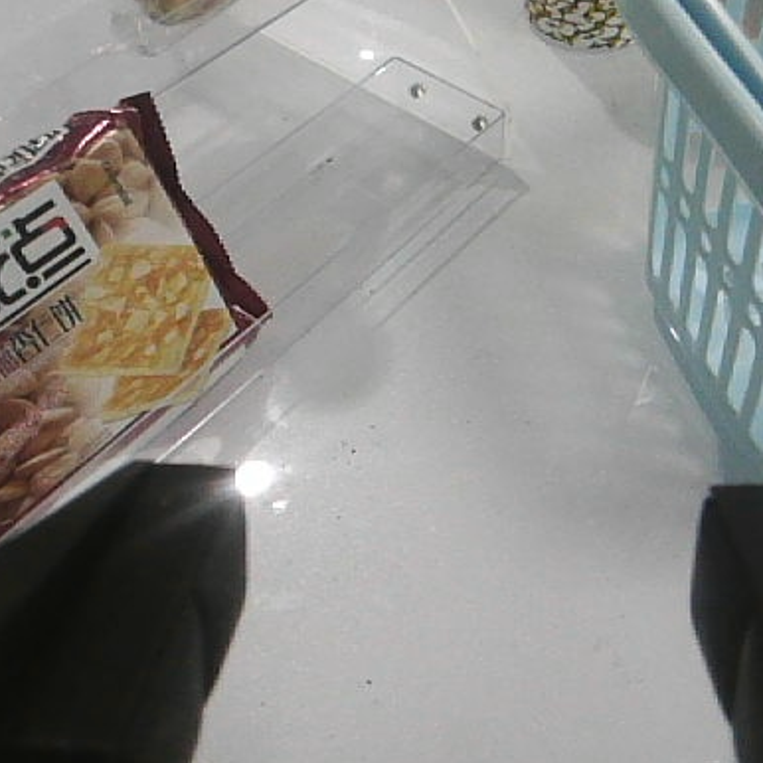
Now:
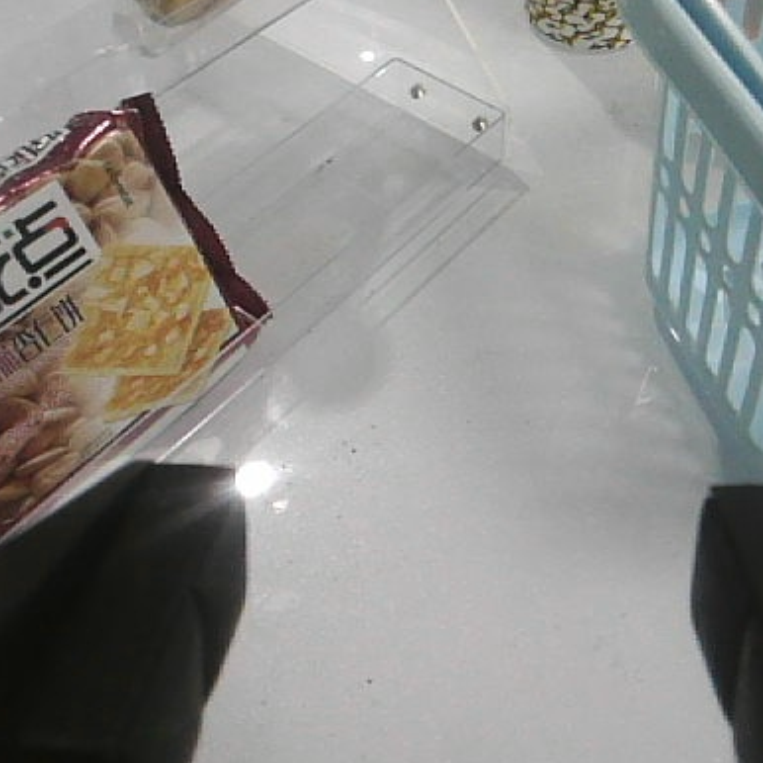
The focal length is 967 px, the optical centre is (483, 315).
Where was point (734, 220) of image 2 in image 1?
[734, 220]
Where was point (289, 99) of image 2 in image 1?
[289, 98]
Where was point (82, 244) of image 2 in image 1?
[80, 243]
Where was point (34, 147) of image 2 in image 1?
[33, 146]
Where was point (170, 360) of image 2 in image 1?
[170, 360]
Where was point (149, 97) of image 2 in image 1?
[148, 97]
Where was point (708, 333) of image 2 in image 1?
[709, 333]
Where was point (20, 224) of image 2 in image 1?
[19, 223]
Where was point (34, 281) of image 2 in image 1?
[33, 281]
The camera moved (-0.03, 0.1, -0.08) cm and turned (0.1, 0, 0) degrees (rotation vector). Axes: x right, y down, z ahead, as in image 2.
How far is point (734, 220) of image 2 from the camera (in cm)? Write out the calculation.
In image 1: (734, 220)
Lens distortion: small
With the camera's turn undone = (734, 220) rotated by (-0.1, 0, 0) degrees = (734, 222)
Parallax in y = 222 - 220 = 2 px, too small to triangulate
Depth ≈ 34.9 cm
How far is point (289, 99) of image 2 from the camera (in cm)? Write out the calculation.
In image 1: (289, 98)
Lens distortion: small
With the camera's turn undone = (289, 98) rotated by (-0.1, 0, 0) degrees = (289, 100)
Parallax in y = 100 - 99 = 1 px, too small to triangulate
Depth ≈ 57.0 cm
